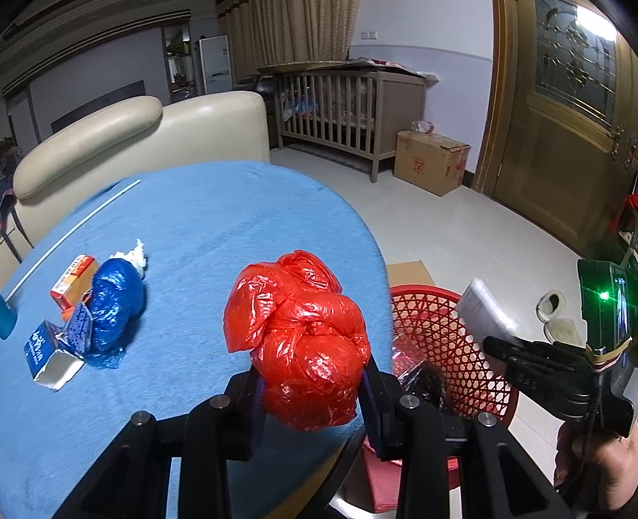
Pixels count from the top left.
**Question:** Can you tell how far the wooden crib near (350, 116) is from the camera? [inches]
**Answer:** I'd estimate 72.9 in.

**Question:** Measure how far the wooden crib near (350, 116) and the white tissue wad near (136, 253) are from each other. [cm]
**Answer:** Best guess: 196.4 cm.

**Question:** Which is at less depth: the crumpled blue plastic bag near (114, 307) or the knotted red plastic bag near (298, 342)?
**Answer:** Should be the knotted red plastic bag.

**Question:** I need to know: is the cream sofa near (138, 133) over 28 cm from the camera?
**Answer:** yes

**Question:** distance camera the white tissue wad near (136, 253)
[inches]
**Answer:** I'd say 12.0 in.

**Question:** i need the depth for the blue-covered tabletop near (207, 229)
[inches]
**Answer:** The depth is 16.2 in.

